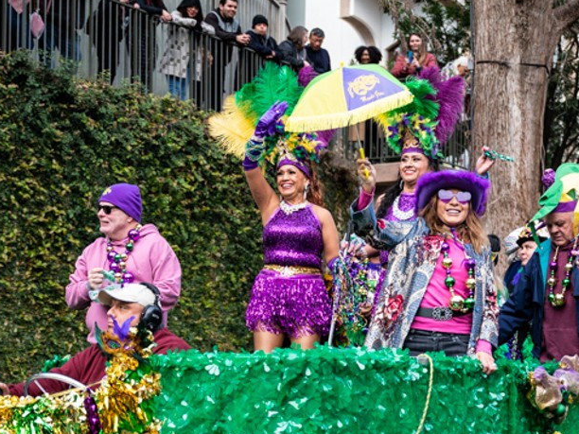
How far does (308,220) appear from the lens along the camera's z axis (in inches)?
329

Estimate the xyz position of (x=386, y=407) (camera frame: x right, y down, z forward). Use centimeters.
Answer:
(41, 81, 581)

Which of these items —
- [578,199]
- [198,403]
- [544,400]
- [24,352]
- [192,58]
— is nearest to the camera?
[198,403]

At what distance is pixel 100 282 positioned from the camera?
646 cm

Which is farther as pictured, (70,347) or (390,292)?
(70,347)

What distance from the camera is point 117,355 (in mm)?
5643

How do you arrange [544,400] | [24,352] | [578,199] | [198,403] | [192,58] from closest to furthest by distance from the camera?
[198,403] < [544,400] < [578,199] < [24,352] < [192,58]

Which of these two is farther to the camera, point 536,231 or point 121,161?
point 121,161

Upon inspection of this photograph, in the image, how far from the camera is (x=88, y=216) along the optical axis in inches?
536

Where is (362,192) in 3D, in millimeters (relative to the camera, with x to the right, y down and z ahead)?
(475, -159, 8948)

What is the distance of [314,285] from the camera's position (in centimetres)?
834

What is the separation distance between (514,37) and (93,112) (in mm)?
4220

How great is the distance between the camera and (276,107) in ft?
28.0

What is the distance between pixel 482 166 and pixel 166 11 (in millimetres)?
7235

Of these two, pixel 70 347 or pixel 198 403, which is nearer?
pixel 198 403

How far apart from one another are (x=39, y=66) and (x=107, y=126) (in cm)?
104

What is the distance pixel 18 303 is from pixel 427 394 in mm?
7480

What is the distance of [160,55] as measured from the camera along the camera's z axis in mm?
15343

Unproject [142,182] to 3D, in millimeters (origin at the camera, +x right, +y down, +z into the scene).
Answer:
(-1504, -345, 14376)

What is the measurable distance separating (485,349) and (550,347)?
157cm

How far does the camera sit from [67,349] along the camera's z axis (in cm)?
1334

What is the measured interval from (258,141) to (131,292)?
9.32 feet

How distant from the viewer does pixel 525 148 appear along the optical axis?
41.6 ft
